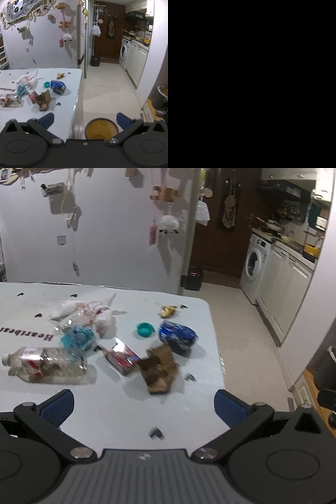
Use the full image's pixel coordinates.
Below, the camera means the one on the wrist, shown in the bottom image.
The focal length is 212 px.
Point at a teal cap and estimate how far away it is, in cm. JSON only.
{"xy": [145, 329], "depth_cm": 64.1}
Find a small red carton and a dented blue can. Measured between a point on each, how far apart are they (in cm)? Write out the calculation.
Small red carton: at (122, 358), depth ≈ 51.6 cm
Dented blue can: at (177, 334), depth ≈ 55.1 cm
Offset in the image plane ≈ 15.1 cm
Depth offset = 55.1 − 51.6 = 3.5 cm
Straight-line distance = √(offset in the image plane² + depth offset²) = √(15.1² + 3.5²) = 15.5 cm
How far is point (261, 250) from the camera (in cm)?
209.5
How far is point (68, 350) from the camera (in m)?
0.478
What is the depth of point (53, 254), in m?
1.072
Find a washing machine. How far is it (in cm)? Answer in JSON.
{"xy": [256, 267], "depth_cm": 221.8}
